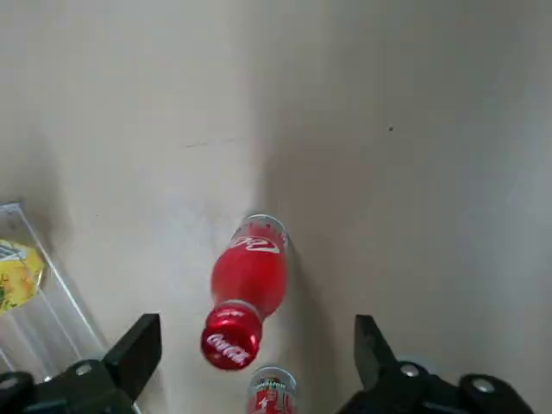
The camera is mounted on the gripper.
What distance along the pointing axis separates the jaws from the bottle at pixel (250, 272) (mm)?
51 millimetres
